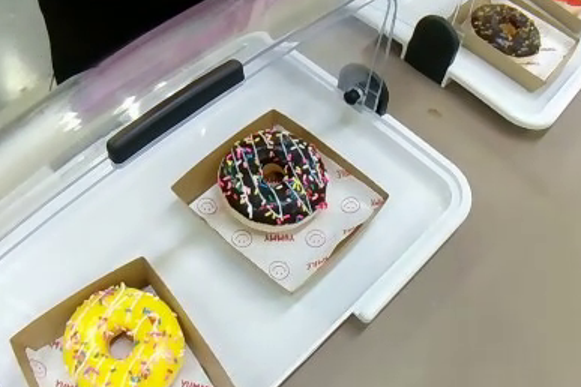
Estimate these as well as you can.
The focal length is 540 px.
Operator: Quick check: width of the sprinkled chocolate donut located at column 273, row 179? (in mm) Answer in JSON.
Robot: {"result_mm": 87}
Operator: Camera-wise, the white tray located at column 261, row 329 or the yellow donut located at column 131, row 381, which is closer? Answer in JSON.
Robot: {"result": "yellow donut"}
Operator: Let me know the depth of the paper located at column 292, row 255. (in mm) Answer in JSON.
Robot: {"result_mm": 466}
